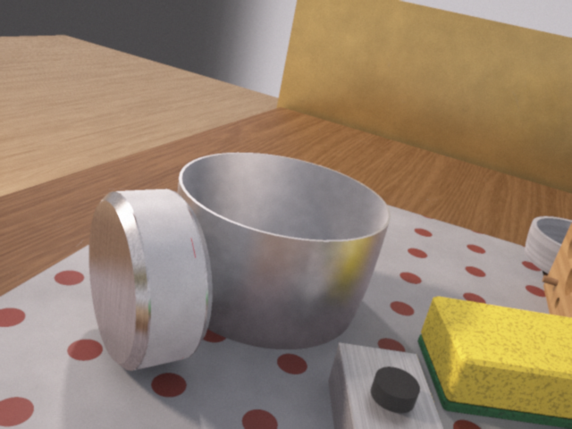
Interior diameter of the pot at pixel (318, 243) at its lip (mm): 125
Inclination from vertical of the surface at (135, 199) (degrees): 90
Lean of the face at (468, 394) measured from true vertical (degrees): 0
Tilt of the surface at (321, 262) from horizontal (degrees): 90
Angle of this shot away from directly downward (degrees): 66
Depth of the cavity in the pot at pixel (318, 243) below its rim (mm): 69
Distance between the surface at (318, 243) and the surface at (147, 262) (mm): 88
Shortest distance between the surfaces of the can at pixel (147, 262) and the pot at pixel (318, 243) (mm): 13
